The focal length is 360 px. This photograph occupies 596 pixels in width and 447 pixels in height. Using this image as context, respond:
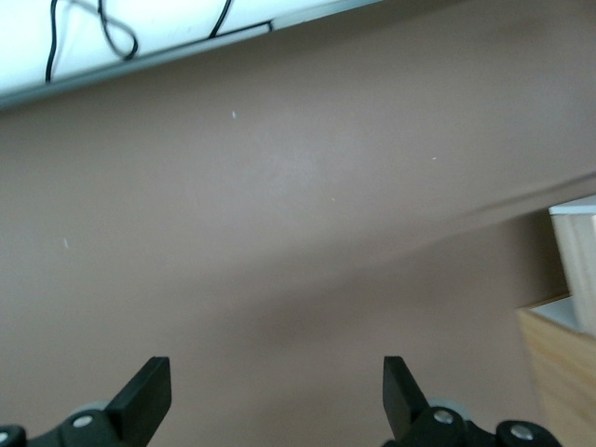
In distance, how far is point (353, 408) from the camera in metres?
0.566

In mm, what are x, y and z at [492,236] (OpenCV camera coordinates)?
(293, 13, 551)

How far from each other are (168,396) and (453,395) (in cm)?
55.0

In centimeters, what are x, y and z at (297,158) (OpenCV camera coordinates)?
(-0.5, -10.2, 53.7)

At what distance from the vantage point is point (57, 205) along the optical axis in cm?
53.4

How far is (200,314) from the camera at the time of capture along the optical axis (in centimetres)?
55.1

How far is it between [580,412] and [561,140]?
385mm

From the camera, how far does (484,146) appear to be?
539 mm

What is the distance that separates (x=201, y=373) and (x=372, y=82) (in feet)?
1.683

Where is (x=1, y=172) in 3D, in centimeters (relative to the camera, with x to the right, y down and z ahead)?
(-44.3, -8.1, 52.9)

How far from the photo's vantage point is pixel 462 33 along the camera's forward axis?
0.532 metres

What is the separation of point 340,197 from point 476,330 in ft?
0.979

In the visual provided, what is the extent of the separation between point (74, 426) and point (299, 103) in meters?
0.497

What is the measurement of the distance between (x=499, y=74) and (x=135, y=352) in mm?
695

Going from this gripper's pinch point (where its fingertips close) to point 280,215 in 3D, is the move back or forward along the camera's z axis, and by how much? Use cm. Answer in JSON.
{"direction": "forward", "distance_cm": 37.8}

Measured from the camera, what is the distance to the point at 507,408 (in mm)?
572

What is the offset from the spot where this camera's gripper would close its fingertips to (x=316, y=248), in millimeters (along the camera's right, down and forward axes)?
(33, -31, 383)

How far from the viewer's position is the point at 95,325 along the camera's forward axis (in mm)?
548

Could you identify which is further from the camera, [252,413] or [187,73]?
[252,413]

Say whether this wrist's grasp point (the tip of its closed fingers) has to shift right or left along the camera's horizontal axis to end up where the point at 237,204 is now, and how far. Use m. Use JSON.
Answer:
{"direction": "left", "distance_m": 0.085}

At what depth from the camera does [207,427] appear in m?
0.563

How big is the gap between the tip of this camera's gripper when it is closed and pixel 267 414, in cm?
46.4

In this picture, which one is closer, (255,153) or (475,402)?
(255,153)

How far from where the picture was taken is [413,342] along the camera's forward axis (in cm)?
56.1
